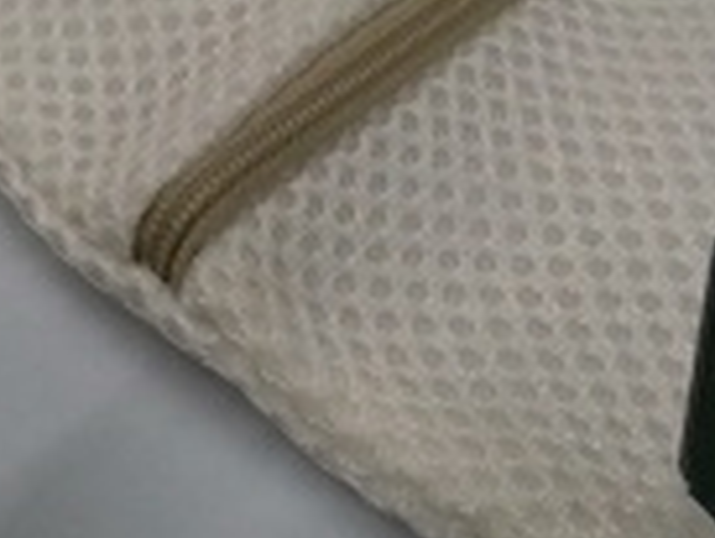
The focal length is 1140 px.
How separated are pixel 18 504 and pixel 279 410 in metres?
0.035

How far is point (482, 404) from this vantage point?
6.02 inches

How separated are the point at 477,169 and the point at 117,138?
0.052 meters

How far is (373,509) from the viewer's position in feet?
0.476

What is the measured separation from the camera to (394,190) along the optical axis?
16.5 centimetres

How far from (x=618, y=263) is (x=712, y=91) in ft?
0.124

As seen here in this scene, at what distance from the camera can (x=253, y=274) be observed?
154 mm

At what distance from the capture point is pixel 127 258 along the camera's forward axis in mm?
150

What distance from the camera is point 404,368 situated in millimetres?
154

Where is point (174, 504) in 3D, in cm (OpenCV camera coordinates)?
(-2.3, 3.0, 14.0)

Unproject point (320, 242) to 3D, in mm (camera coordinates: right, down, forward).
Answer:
(-6, -4, 159)

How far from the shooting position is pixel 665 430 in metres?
0.152

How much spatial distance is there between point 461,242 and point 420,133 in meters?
0.019

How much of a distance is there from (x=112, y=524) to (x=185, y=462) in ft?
0.041

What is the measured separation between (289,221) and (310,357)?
0.065 feet

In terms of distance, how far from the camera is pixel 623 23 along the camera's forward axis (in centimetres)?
19.1

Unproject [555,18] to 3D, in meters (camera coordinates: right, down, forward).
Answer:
(0.031, -0.040, 0.189)

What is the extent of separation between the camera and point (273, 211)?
6.25 inches
